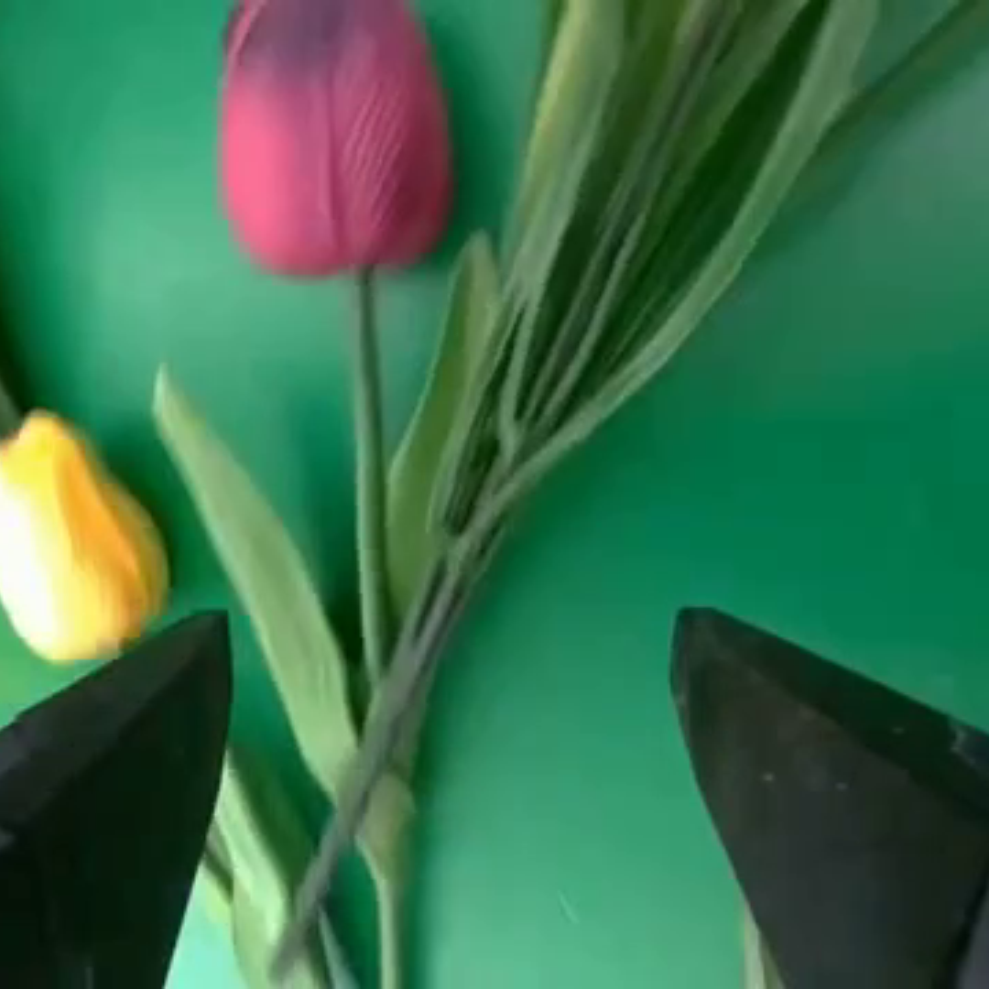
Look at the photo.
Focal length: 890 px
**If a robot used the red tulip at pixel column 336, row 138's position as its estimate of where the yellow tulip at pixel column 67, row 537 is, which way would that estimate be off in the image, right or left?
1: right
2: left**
1

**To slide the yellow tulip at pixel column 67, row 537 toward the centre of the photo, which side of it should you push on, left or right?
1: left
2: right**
1

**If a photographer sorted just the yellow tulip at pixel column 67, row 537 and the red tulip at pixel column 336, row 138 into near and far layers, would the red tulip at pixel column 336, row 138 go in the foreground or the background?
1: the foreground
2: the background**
1

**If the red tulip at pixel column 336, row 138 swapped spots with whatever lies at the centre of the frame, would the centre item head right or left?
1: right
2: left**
2

